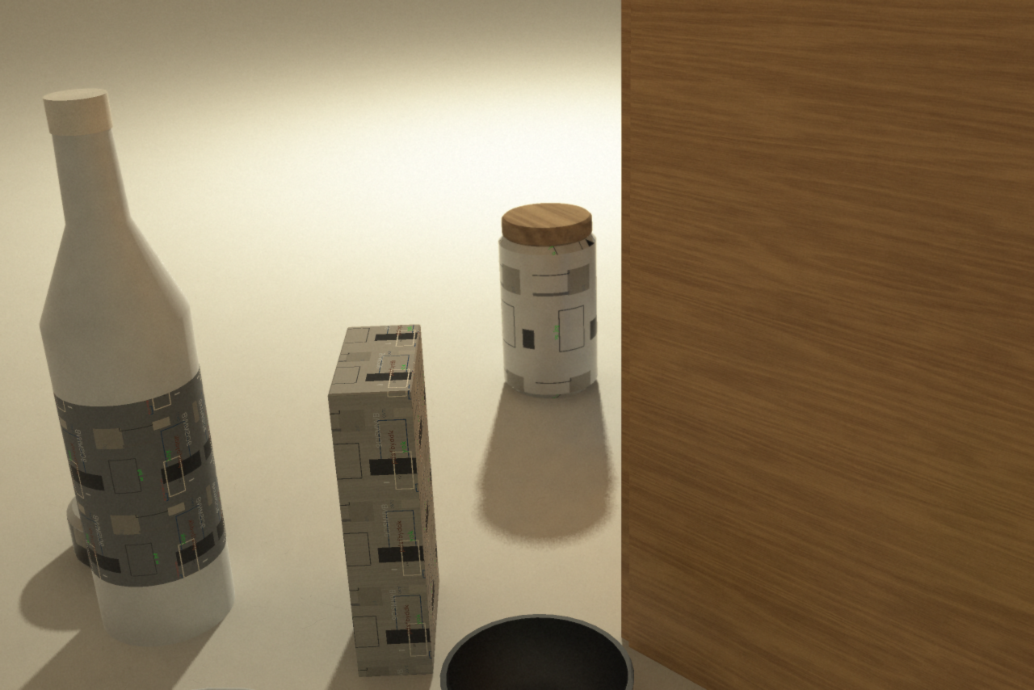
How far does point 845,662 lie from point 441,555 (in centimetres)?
27.8

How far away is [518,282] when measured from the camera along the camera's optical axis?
2.910 ft

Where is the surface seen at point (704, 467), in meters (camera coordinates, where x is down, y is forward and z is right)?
(0.058, 0.553, 0.090)

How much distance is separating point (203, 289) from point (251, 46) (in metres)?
1.684

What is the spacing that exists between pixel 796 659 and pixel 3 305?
3.005ft

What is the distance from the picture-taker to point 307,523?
764 mm

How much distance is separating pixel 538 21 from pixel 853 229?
2595mm

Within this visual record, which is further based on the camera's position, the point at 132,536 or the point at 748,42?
the point at 132,536

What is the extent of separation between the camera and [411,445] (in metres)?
0.564

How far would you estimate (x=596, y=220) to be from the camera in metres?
1.359

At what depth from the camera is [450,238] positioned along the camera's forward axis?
1.313 metres

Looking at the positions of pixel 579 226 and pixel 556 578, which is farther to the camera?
pixel 579 226

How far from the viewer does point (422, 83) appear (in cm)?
220.0

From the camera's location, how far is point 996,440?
1.446 feet

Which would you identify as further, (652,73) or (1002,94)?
(652,73)

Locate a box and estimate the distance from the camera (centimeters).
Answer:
(386, 498), 57.5 centimeters

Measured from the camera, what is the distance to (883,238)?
0.449 meters

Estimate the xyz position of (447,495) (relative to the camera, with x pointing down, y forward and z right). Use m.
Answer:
(0.103, 0.790, -0.047)
